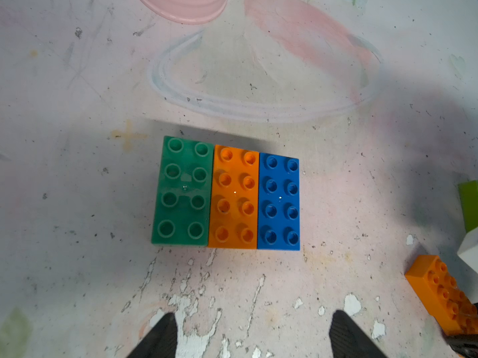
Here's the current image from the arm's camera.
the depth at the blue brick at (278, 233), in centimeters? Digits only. 15.3
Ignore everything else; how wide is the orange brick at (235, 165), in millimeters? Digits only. 31
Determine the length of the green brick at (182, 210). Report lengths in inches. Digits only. 2.5
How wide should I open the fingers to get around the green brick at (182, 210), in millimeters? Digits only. 32
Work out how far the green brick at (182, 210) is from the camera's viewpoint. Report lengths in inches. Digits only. 5.4
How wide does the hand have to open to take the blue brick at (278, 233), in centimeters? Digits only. 3.0
